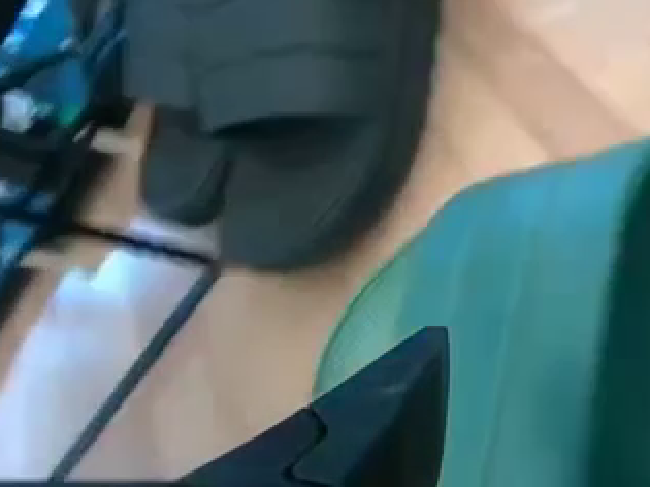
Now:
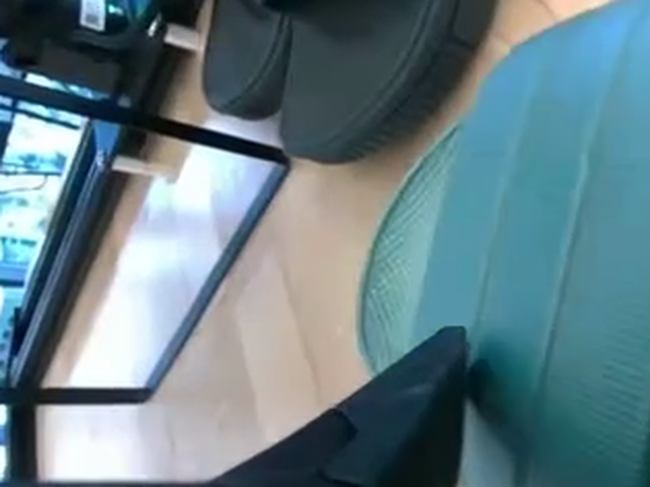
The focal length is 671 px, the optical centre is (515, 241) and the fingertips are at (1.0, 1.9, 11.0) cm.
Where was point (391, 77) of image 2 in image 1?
[331, 203]
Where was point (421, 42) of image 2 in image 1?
[358, 177]
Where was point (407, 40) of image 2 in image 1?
[345, 175]
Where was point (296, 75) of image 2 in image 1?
[236, 192]
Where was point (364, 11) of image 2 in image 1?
[303, 147]
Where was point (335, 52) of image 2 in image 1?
[275, 177]
